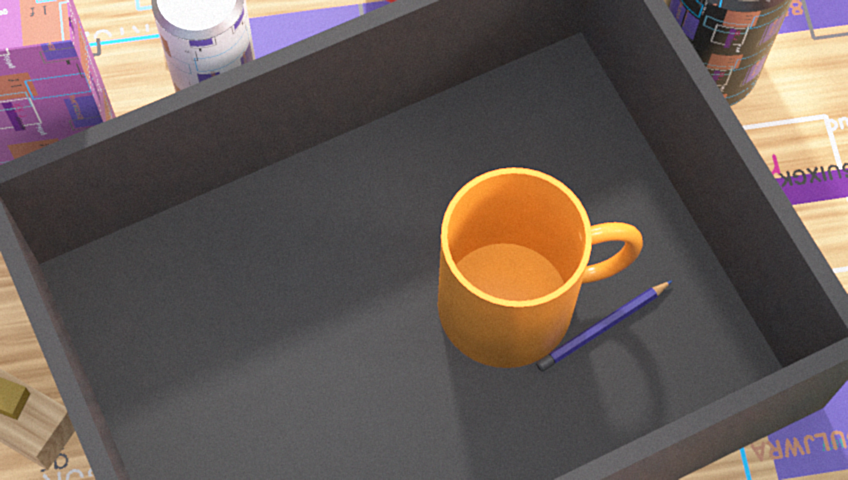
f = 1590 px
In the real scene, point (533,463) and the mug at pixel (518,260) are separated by 127 mm, point to point.
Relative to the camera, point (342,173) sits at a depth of 1005 mm.
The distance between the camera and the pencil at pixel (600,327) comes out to 960 mm.
